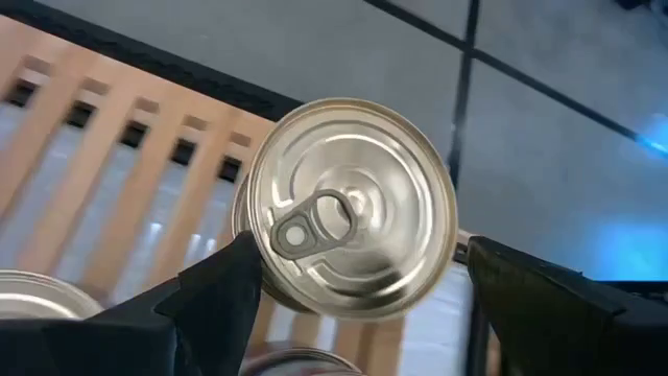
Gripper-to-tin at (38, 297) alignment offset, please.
11.9 centimetres to the left; 2.3 centimetres down
